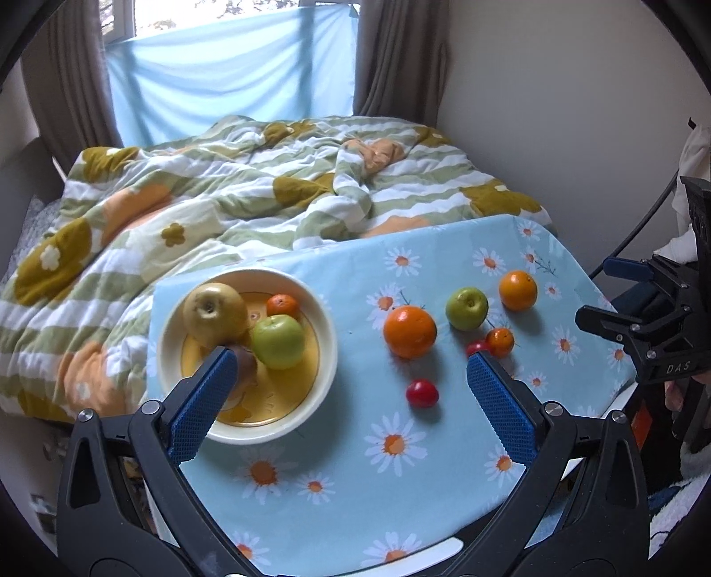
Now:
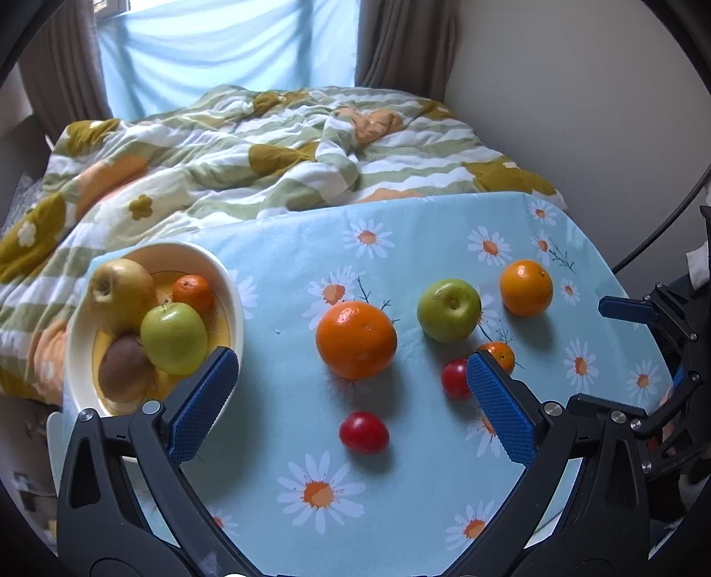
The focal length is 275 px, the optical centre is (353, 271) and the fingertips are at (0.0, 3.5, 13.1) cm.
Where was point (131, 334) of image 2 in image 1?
[234, 343]
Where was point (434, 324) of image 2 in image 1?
[459, 318]
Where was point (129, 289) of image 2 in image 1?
[233, 307]
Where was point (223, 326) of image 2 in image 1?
[310, 331]
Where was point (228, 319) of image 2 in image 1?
[314, 326]
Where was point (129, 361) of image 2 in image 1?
[240, 364]
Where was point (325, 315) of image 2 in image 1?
[388, 316]
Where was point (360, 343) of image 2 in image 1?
[416, 332]
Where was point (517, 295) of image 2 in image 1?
[512, 296]
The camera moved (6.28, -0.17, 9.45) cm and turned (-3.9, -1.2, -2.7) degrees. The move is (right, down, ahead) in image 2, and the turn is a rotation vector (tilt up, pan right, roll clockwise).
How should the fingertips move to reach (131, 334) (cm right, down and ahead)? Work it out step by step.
Same point in image 1: (234, 343)
Lens distortion: too large to triangulate
Depth: about 16.5 cm
Right of the camera: about -18.1 cm
Down from the camera: about 5.1 cm
From the fingertips = (right, down, depth) - fingertips = (-18.1, 5.1, 16.5) - (0.0, 3.5, 13.1) = (-18.1, 1.6, 3.4) cm
Would closing now pinch that exact spot? no
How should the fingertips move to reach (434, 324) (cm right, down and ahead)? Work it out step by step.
Same point in image 1: (459, 318)
Lens distortion: too large to triangulate
Depth: about 19.9 cm
Right of the camera: about 6.2 cm
Down from the camera: about 4.0 cm
From the fingertips = (right, down, depth) - fingertips = (6.2, 4.0, 19.9) - (0.0, 3.5, 13.1) = (6.2, 0.5, 6.8) cm
Would closing now pinch that exact spot? no
